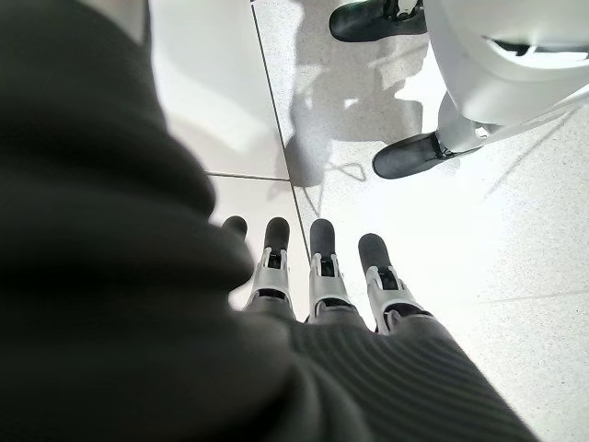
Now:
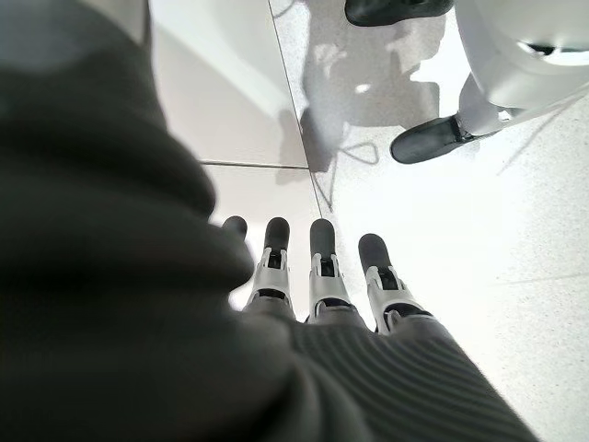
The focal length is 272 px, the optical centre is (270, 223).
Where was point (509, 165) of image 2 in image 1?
[489, 183]
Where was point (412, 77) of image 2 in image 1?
[397, 95]
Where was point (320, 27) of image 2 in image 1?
[305, 40]
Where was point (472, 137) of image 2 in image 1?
[452, 154]
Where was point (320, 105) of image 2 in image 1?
[303, 118]
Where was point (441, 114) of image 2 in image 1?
[423, 131]
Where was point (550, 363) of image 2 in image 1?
[532, 384]
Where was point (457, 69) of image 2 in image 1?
[438, 87]
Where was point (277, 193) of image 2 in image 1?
[253, 205]
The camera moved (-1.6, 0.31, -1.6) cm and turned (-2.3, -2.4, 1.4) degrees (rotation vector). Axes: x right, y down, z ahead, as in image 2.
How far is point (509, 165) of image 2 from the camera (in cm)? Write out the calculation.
Match in image 1: (489, 183)
Lens distortion: small
With the camera's turn undone = (489, 183) rotated by (2.3, 2.4, -1.4) degrees = (509, 164)
Disparity in y = 164 - 165 = -1 px, too small to triangulate
Estimated depth ≈ 45.7 cm
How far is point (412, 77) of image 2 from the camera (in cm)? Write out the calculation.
Match in image 1: (397, 95)
Lens distortion: small
With the camera's turn undone = (397, 95) rotated by (2.3, 2.4, -1.4) degrees = (411, 75)
Disparity in y = 75 - 77 = -2 px, too small to triangulate
Estimated depth ≈ 48.2 cm
